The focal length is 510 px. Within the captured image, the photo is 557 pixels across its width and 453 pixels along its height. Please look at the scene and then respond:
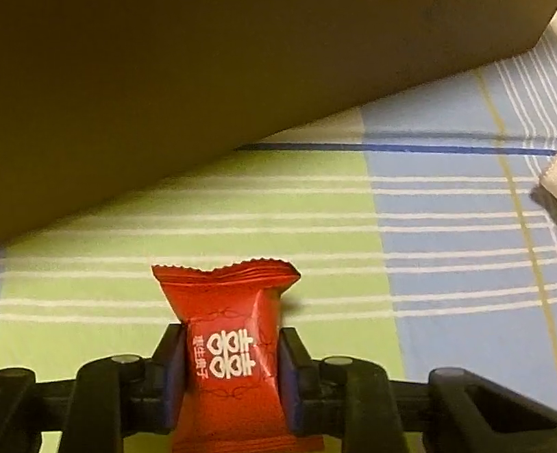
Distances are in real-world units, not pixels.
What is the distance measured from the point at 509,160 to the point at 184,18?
169 millimetres

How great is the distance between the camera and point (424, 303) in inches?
7.43

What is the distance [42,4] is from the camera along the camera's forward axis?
0.10 metres

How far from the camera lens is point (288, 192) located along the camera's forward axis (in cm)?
20.4

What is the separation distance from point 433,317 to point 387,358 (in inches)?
0.99

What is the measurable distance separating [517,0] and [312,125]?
0.12 m

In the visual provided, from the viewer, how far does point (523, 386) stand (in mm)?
176

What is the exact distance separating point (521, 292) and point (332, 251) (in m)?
0.08

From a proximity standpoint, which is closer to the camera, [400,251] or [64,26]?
[64,26]

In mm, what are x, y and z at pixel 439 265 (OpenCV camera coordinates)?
(65, 16, 197)

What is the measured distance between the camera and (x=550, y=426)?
7.4 centimetres

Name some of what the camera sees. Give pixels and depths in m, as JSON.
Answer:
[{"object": "red candy packet", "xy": [231, 362], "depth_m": 0.137}, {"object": "brown cardboard box", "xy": [179, 67], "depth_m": 0.145}]

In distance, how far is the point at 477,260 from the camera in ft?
0.66

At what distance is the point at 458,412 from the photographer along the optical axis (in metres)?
0.08

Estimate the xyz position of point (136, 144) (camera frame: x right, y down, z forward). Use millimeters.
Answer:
(-48, -28, 167)

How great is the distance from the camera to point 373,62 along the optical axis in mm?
196

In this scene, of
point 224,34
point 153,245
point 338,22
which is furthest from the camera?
point 153,245

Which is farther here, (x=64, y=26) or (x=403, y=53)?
(x=403, y=53)
